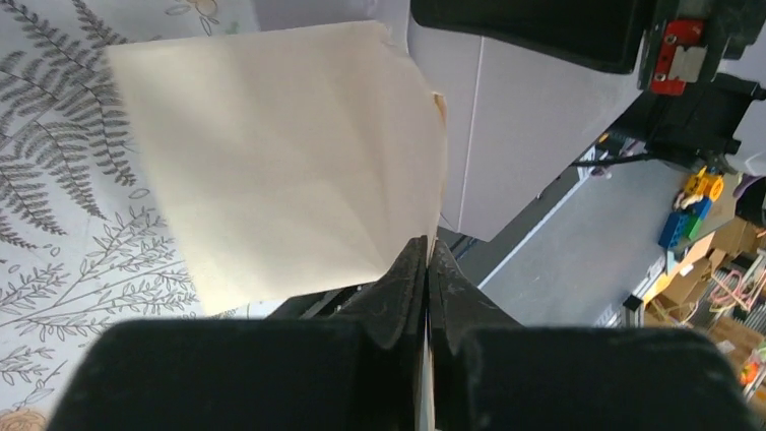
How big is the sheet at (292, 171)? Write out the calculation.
Actual span: about 11.4 cm
Edge pixels: (265, 32), (317, 291)
Span in the image = sqrt((317 - 265)^2 + (291 - 32)^2) = 264 px
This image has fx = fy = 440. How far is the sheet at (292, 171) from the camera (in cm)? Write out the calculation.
Distance = focal length * actual span / span in the image = 440 * 11.4 / 264 = 19.0 cm
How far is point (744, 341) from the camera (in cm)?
323.8
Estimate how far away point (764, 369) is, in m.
3.143
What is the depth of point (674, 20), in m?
0.101
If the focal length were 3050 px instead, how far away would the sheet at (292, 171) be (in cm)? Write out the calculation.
Distance = focal length * actual span / span in the image = 3050 * 11.4 / 264 = 131.7 cm
